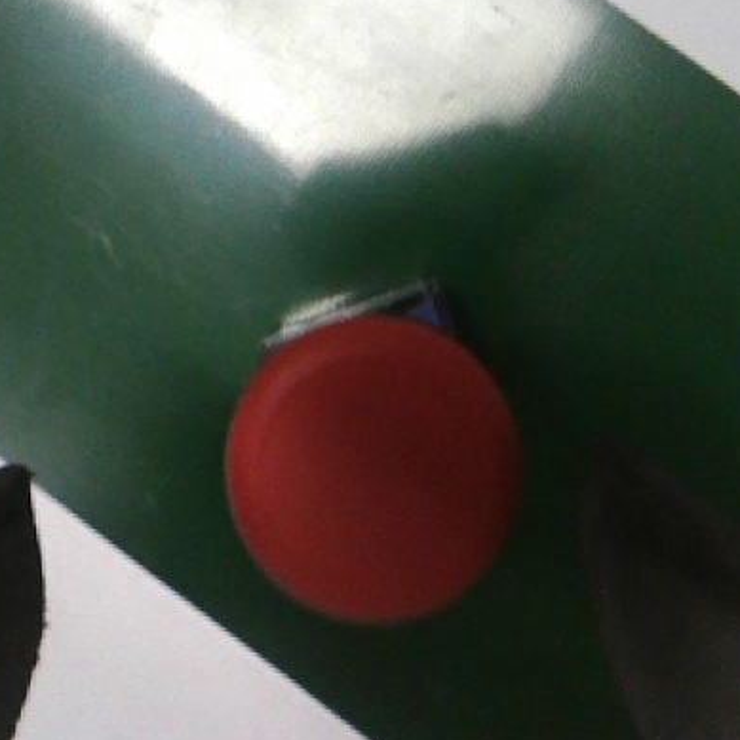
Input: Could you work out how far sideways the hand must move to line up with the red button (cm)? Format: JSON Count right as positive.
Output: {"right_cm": 0.8}
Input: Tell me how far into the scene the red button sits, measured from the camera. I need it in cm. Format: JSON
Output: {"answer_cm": 13.2}
